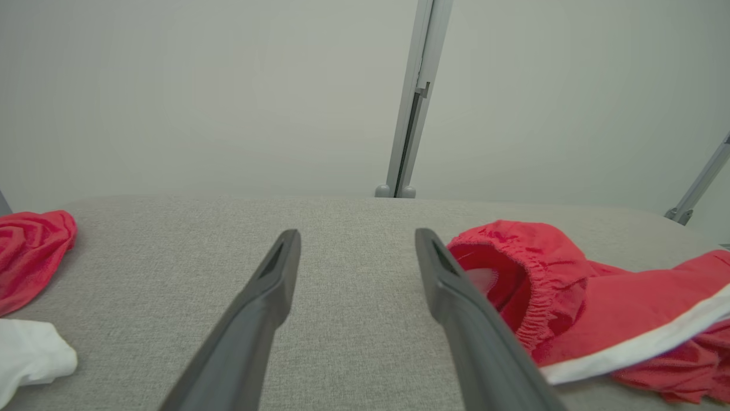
Q: distance between the elastic waistband at (529, 287) and point (143, 352)?
[A] 45.9 cm
[B] 26.4 cm
Answer: B
How far does the camera sit from the elastic waistband at (529, 287)?
[A] 18.9 cm
[B] 11.5 cm
[C] 31.1 cm
[D] 7.0 cm
Answer: A
Which of point (390, 376) or point (557, 102) is the shorter distance from the camera?
[A] point (390, 376)
[B] point (557, 102)
Answer: A
Work out how far point (345, 358) is from the camera's viewpoint.
[A] 42.4 cm
[B] 20.0 cm
Answer: B
